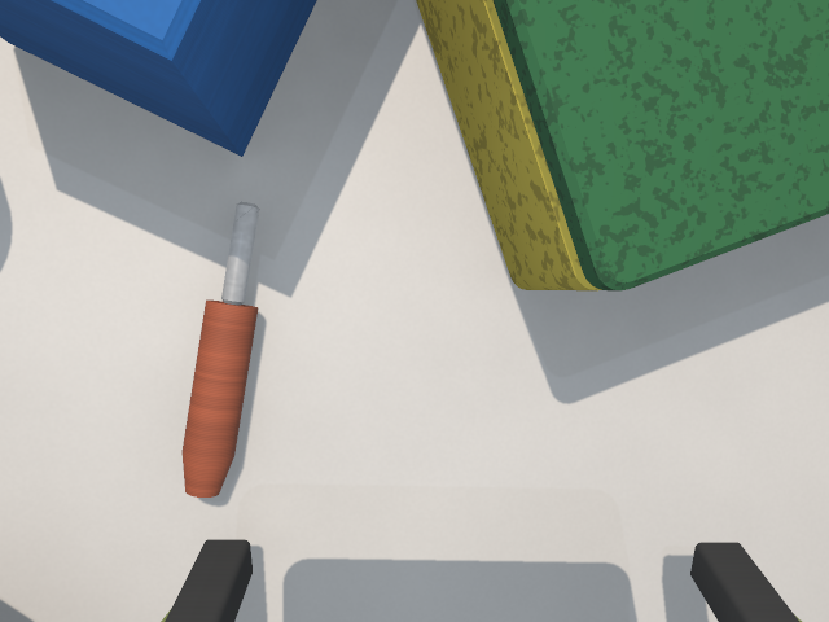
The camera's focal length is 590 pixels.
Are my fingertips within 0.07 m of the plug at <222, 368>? yep
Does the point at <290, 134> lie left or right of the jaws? left
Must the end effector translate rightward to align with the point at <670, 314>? yep
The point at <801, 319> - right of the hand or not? yep
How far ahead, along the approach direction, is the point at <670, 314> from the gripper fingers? 0.028 m
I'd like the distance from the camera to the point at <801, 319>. 0.124 m
